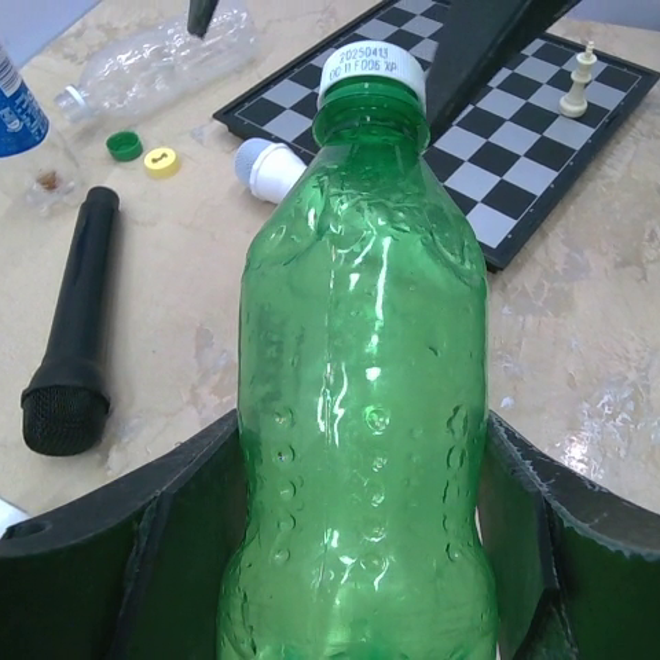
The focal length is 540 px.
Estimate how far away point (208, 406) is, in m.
0.364
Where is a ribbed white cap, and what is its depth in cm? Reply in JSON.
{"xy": [362, 58], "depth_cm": 13.7}
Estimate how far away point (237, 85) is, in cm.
56.6
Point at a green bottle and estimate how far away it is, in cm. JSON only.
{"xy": [359, 564], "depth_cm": 9.6}
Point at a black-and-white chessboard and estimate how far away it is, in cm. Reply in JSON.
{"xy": [509, 158], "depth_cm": 46.6}
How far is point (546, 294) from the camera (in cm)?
41.1
